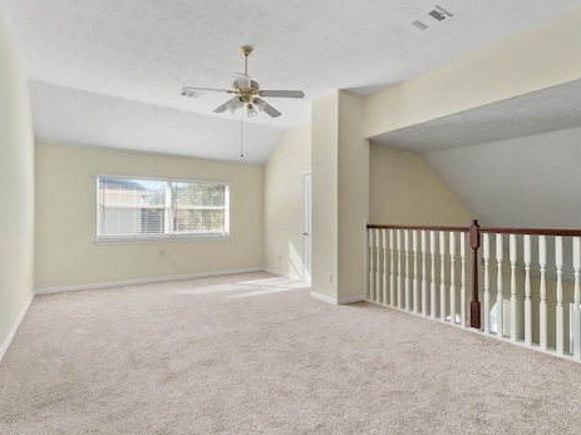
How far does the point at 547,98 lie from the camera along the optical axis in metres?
3.04

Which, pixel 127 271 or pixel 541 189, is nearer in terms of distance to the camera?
pixel 541 189

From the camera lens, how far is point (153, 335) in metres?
3.51

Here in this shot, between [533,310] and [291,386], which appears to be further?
[533,310]

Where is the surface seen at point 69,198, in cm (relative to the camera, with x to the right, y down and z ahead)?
(-344, -30, 579)

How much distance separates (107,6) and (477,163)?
4706 mm

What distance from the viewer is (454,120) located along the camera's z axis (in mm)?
3782

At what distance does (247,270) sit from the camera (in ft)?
24.5

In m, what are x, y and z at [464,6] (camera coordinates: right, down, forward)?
(1.32, -1.59, 2.63)

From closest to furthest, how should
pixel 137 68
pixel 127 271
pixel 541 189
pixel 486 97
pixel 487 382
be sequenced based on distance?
pixel 487 382 < pixel 486 97 < pixel 137 68 < pixel 541 189 < pixel 127 271

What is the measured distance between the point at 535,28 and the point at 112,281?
21.2ft

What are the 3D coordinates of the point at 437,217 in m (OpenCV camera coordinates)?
(2.41, 0.00, 5.71)

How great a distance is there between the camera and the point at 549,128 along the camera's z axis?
384 centimetres

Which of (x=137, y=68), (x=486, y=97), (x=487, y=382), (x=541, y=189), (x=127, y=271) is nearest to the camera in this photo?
(x=487, y=382)

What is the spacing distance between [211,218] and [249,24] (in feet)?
15.2

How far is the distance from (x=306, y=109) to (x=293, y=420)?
4.34 metres

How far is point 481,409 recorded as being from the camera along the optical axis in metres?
2.02

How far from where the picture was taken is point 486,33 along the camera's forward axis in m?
2.99

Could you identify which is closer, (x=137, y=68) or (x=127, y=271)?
(x=137, y=68)

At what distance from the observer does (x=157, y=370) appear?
2.69 m

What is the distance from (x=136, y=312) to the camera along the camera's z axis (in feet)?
14.3

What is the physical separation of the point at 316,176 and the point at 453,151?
2075 mm

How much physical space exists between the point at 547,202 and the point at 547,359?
3.00m
